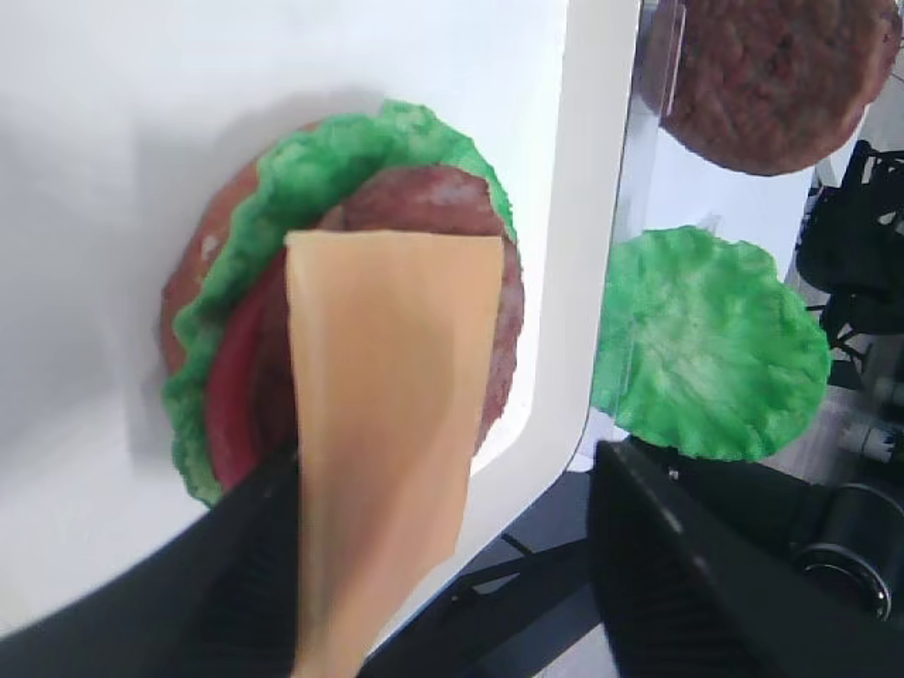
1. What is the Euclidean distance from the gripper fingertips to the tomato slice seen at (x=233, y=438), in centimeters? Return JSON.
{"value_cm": 4.8}
